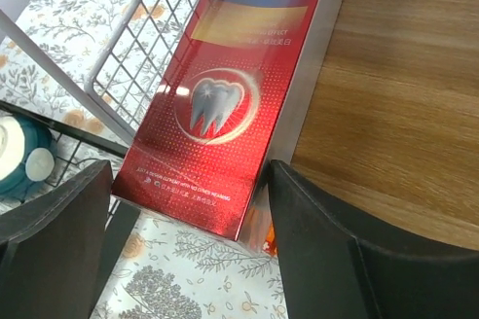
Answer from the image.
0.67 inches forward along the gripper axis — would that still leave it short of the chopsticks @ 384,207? not in this picture
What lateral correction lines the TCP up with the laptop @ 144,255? can't see any laptop
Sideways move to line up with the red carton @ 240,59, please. 0.8 inches to the right
